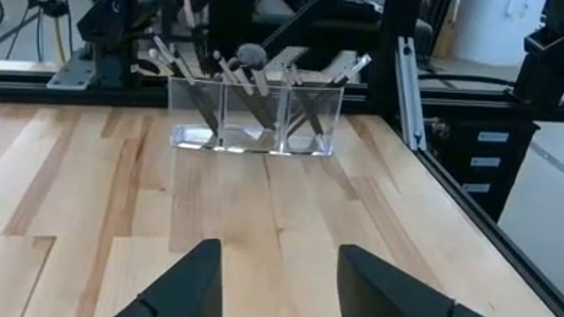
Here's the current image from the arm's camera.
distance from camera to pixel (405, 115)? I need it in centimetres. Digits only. 59.5
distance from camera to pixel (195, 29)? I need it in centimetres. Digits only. 43.5
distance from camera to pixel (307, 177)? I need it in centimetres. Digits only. 48.6
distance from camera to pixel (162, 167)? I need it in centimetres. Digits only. 47.1
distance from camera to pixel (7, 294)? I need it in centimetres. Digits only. 29.1
